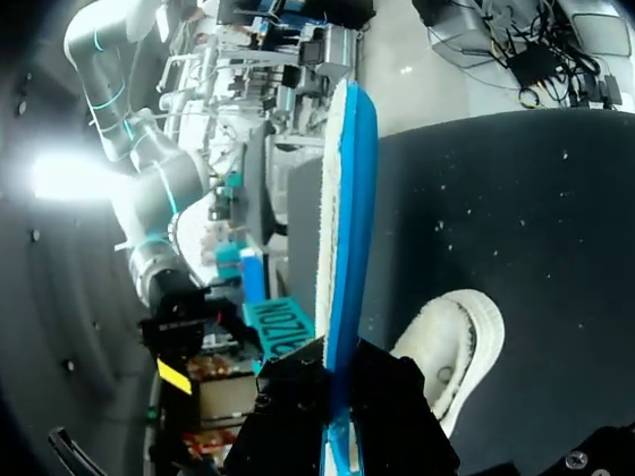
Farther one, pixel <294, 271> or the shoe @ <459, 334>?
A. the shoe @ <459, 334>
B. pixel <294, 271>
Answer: B
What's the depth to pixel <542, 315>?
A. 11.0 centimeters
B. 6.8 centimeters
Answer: A
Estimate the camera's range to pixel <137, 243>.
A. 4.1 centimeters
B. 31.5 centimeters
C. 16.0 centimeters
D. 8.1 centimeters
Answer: B
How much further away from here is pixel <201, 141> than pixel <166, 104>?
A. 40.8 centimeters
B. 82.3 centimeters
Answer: B
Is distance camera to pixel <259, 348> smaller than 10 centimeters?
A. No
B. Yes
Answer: A
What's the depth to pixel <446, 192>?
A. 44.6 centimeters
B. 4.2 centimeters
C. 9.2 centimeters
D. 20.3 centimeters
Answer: D
